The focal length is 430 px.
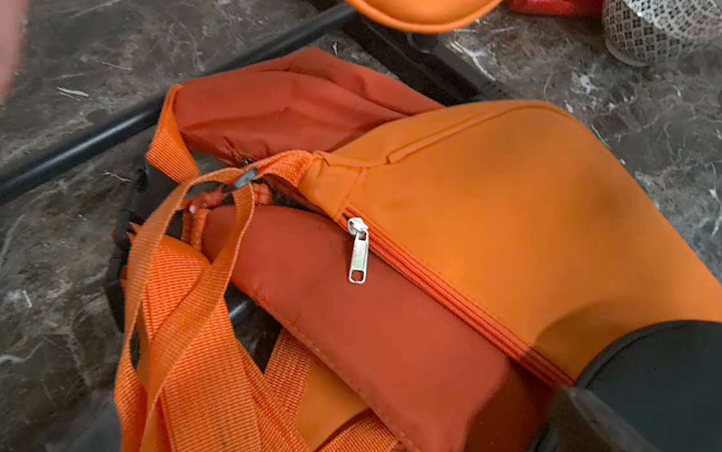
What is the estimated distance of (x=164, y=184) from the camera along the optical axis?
0.245 metres

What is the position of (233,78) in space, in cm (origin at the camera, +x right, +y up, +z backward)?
(-8.8, 9.5, -28.4)

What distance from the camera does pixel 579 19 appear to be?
50.6 cm

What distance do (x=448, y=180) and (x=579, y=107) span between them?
25.7 centimetres

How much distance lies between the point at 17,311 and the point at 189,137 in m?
0.144

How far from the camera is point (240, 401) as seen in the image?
0.213 m

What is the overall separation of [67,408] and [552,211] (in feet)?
1.006

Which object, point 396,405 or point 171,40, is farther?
point 171,40

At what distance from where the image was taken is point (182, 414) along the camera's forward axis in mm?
197

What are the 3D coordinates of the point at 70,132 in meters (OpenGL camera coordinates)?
(-0.229, 0.069, -0.323)

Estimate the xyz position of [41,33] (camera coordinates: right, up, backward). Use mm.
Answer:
(-291, 164, -361)

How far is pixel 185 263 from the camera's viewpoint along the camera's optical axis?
0.228 m

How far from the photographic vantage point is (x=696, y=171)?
42.3 cm

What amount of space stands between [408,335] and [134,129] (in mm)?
245

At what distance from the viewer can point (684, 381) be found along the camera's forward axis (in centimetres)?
22.9

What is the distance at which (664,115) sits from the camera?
0.453 m

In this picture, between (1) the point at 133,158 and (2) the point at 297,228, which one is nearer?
(2) the point at 297,228

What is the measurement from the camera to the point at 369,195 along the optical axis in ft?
0.800

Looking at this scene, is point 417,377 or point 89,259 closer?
point 417,377

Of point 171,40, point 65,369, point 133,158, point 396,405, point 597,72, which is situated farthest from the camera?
point 597,72

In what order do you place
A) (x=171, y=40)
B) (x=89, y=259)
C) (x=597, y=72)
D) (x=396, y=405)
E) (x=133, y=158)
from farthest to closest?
1. (x=597, y=72)
2. (x=171, y=40)
3. (x=133, y=158)
4. (x=89, y=259)
5. (x=396, y=405)

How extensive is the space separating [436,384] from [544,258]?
0.324 feet

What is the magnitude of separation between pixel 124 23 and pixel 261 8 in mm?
134
